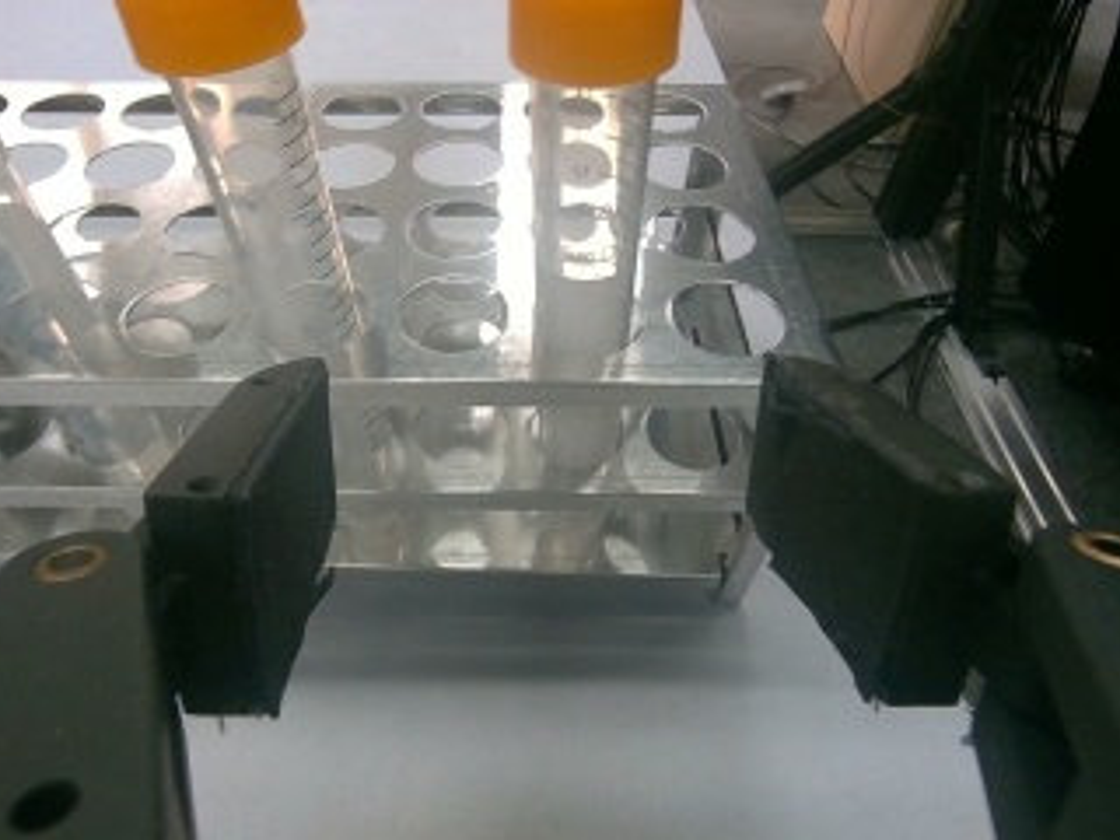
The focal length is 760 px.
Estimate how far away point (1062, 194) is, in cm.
103.9
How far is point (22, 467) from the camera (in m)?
0.141
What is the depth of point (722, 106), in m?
0.177
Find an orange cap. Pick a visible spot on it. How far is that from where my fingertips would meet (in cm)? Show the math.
Where the fingertips would meet: pixel (549, 463), depth ~ 11.2 cm
Orange cap: pixel (586, 43), depth ~ 8.8 cm
Forward = object depth - fingertip depth = 8.8 - 11.2 = -2.4 cm
Right of the fingertips ~ 0.2 cm
Down from the fingertips ~ -5.0 cm
Total distance = sqrt(forward**2 + right**2 + down**2) = sqrt((-2.4)**2 + 0.2**2 + (-5.0)**2) = 5.5 cm
